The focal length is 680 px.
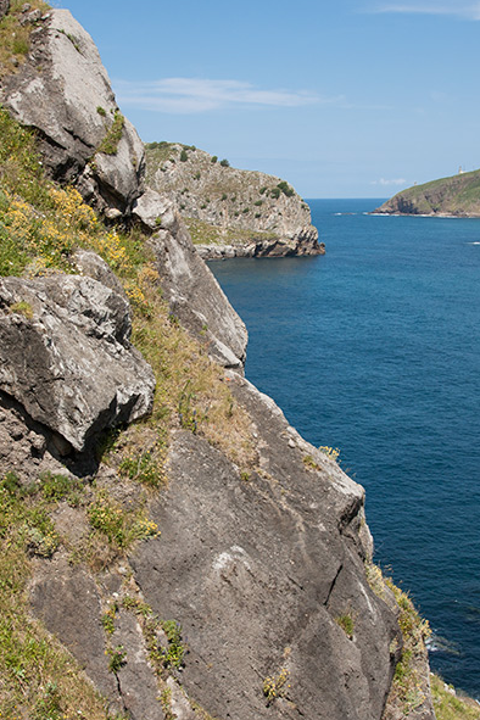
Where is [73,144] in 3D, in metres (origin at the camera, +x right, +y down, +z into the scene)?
(-5.10, -6.56, 21.10)

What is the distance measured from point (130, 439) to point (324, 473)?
533 centimetres

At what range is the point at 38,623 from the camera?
1242 centimetres

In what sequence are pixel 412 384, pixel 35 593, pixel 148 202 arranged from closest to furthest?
pixel 35 593 < pixel 148 202 < pixel 412 384

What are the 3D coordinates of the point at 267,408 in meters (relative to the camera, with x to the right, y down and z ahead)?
(0.73, 1.33, 18.42)

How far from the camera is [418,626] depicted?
1946 centimetres

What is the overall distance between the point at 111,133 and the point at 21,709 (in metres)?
17.1

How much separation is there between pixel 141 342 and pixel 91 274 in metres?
2.20

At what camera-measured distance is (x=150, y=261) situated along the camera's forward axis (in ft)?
71.2

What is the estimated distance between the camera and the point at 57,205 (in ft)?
65.2

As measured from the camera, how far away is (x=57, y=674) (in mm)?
11937

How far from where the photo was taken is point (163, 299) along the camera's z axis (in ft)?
68.5

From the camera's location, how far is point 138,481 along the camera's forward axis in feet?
49.8

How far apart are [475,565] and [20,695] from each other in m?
36.0

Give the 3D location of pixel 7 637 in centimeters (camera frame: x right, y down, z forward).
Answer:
(-417, 499, 1184)

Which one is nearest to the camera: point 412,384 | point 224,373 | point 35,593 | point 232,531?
point 35,593

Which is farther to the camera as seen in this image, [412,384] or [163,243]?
[412,384]

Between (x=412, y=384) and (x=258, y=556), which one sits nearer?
(x=258, y=556)

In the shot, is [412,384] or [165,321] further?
[412,384]

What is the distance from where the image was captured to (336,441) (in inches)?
2214

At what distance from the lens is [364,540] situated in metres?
19.4

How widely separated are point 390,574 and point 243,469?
88.7 feet

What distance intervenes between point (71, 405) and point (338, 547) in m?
7.57
